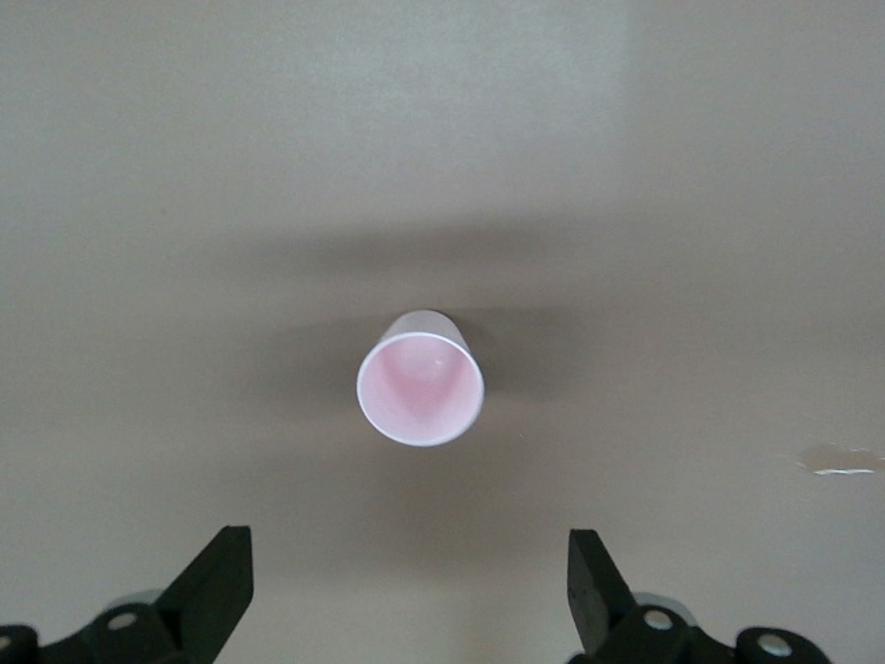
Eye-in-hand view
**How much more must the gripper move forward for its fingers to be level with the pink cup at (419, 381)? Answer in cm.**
~23.4 cm.

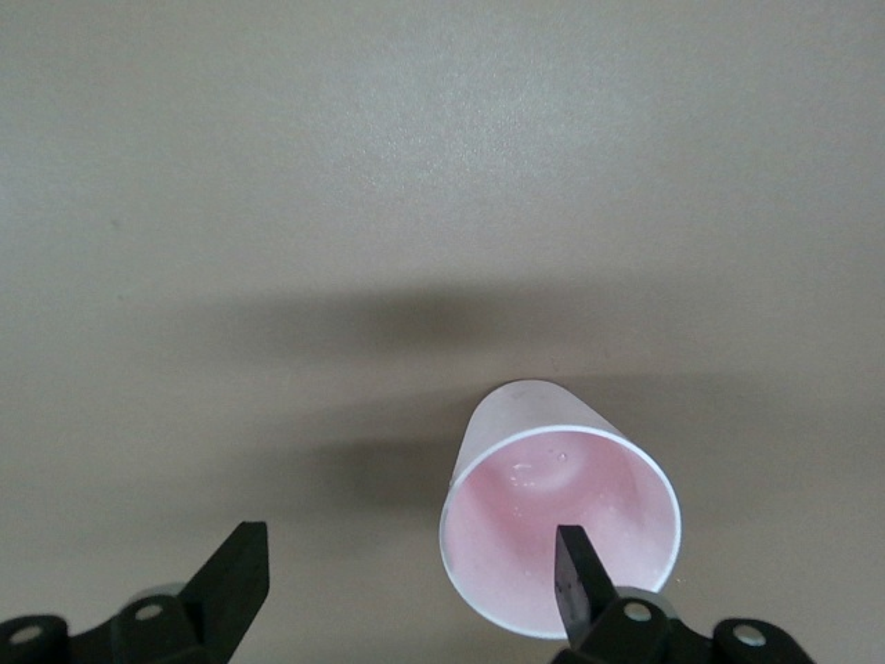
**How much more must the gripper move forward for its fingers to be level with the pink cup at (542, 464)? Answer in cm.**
~7.6 cm.

